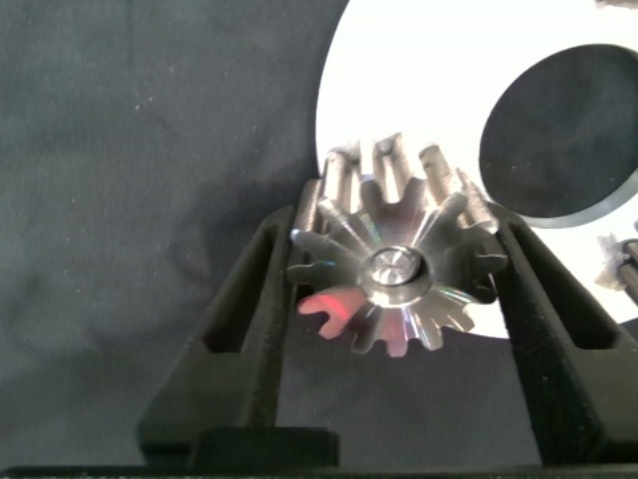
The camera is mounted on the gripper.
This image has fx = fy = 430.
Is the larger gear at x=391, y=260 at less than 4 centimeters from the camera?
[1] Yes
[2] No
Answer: 2
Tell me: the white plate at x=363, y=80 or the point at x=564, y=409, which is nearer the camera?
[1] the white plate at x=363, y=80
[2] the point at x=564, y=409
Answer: 2
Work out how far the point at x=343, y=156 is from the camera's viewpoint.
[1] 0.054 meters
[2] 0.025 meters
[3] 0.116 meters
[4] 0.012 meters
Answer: 3
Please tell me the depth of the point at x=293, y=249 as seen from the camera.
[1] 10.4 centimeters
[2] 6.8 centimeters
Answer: 1
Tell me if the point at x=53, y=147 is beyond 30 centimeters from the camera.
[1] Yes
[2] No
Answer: 2
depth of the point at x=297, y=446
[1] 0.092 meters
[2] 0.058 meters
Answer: 2
